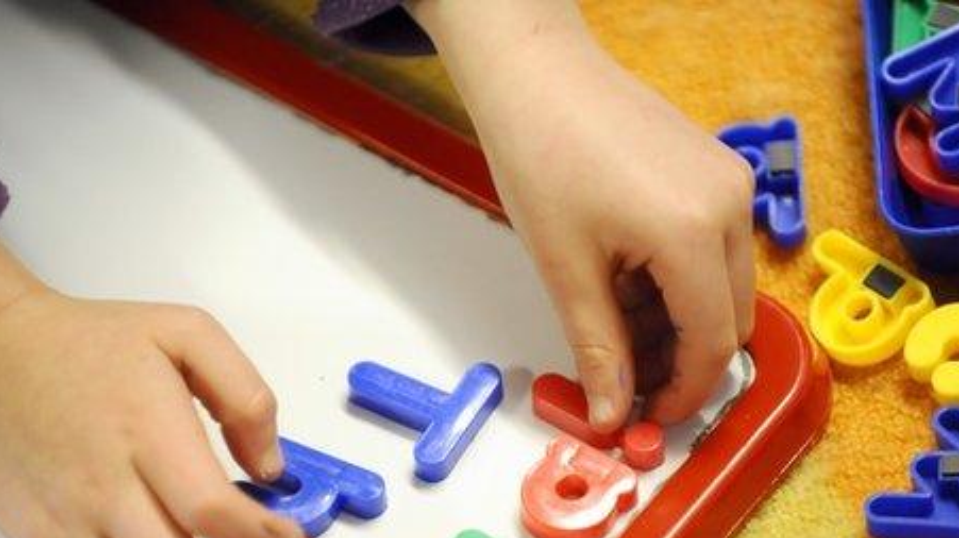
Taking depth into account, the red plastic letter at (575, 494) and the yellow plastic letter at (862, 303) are 8.5 cm apart.
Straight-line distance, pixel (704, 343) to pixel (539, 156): 5.3 cm.
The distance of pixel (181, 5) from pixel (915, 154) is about 19.3 cm.
